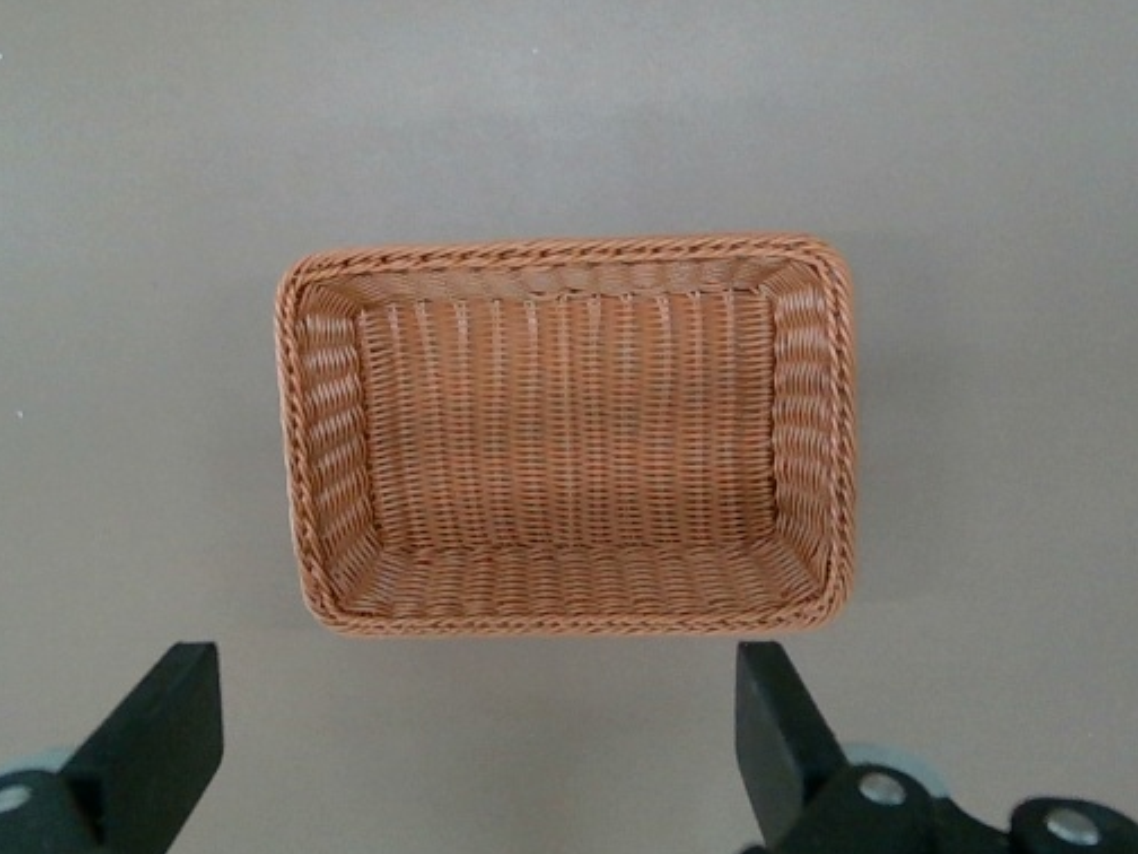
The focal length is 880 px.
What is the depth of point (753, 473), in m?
0.58
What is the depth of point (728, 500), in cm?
58.4
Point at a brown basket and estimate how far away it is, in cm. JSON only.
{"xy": [545, 434], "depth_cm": 58.5}
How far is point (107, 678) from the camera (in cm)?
62.9
